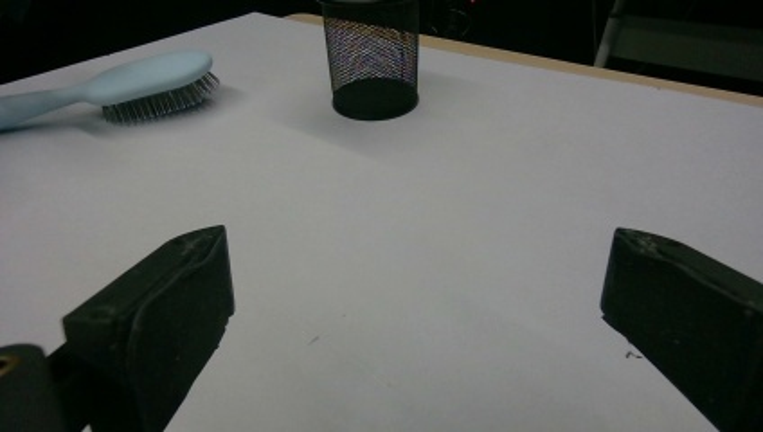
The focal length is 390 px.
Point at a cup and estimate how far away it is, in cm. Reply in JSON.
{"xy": [371, 26], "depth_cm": 29.8}
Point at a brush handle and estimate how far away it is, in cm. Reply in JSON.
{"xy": [22, 107], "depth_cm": 34.8}
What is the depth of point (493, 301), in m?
0.200
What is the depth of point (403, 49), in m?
0.320
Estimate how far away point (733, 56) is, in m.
1.262
